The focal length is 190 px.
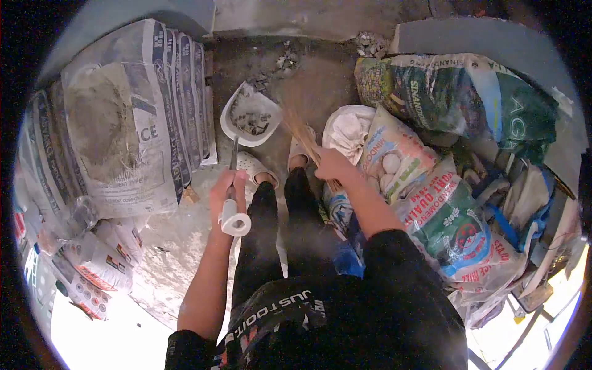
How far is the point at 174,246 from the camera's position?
4.056 ft

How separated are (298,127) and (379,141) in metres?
0.420

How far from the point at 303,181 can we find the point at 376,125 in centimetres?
44.6

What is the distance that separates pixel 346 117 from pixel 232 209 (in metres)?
0.606

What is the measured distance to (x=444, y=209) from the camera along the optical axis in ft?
1.548

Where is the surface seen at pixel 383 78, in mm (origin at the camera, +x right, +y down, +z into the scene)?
(326, -493, 637)

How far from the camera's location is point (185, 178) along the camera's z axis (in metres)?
0.559

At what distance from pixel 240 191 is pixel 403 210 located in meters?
0.587

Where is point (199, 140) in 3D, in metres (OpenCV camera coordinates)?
(-0.422, -0.220, 0.649)

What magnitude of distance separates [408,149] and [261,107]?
67.4cm

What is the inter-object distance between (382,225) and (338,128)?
0.427 metres

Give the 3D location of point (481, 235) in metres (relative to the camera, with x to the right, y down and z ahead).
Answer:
(0.570, 0.127, 0.403)

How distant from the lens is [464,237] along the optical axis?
1.427ft

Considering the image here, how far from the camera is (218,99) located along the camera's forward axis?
2.556ft

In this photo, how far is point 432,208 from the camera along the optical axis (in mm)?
491

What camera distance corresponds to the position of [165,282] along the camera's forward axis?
1558mm

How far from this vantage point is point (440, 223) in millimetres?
484

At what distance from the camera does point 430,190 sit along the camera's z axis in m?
0.493
